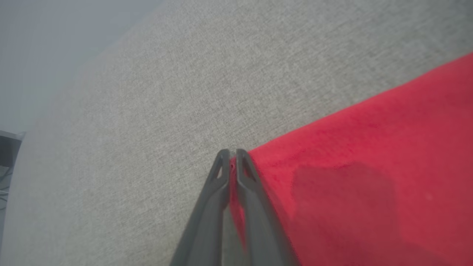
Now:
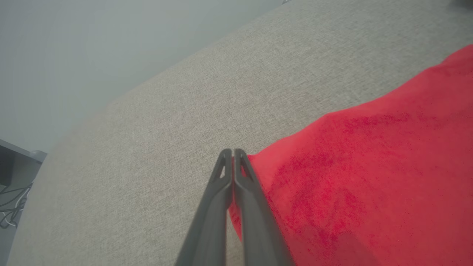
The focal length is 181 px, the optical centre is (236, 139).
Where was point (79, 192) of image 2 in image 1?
[50, 194]
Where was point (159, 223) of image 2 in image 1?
[142, 246]
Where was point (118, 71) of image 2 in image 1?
[88, 29]
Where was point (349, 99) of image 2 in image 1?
[427, 51]
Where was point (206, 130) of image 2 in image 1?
[195, 111]
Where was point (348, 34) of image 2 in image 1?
out of view
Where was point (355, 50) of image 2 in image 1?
out of view
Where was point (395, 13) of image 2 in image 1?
out of view
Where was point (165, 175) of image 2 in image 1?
[144, 178]
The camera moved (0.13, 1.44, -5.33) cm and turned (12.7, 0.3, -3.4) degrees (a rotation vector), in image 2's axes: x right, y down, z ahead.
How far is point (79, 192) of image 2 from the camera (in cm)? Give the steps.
In image 1: (50, 194)
Lens distortion: too large to triangulate
Estimated depth ≈ 19.4 cm
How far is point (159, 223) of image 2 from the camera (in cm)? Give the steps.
In image 1: (142, 246)
Lens distortion: small
Without the rotation = (142, 246) rotated by (-12.7, -0.3, 3.4) degrees = (115, 302)
Shift in y = 302 - 223 = 79 px
Pixels from centre = 302 - 139 = 163 px
Depth = (focal length × move down - pixels from centre × move ahead) / shift = (181 × 1.44 - 163 × (-5.33)) / 79 = (260.64 - (-868.79)) / 79 = 1129.43 / 79 = 14.3 cm
